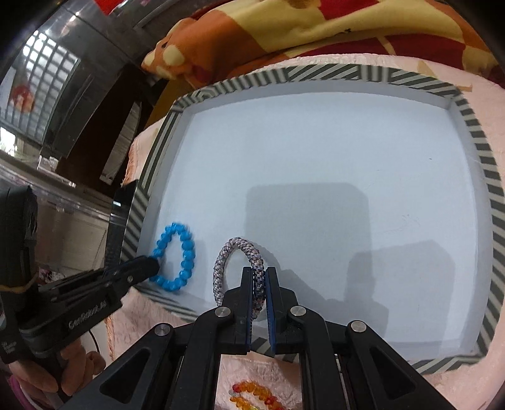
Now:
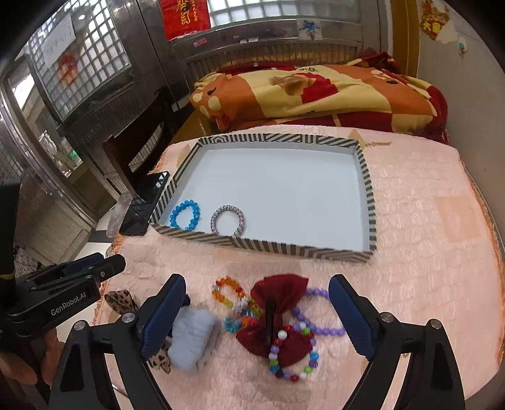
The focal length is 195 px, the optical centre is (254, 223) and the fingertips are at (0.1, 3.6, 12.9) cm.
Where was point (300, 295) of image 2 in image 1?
out of view
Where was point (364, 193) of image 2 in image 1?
[483, 195]
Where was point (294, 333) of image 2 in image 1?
out of view
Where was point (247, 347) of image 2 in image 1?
out of view
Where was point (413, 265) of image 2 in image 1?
out of view
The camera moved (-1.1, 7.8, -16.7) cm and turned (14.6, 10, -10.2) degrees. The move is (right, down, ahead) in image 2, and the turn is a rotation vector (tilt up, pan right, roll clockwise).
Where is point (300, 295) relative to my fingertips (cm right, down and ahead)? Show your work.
Same point in image 1: out of view, so can't triangulate
Depth by eye: about 18.3 cm
Right of the camera: about 4.6 cm
Down from the camera: about 7.2 cm
Offset = (right, down, depth) - fingertips = (4.6, 7.2, 18.3) - (0.1, 3.6, 12.9) = (4.5, 3.6, 5.4) cm
Is that point where the fingertips would close? no
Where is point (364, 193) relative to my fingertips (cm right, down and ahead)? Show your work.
Same point in image 1: (483, 195)
Lens distortion: too large to triangulate
Depth by eye: about 26.0 cm
Right of the camera: about 16.6 cm
Down from the camera: about -4.6 cm
Offset = (right, down, depth) - fingertips = (16.6, -4.6, 26.0) - (0.1, 3.6, 12.9) = (16.5, -8.2, 13.1) cm
Is that point where the fingertips would close? no
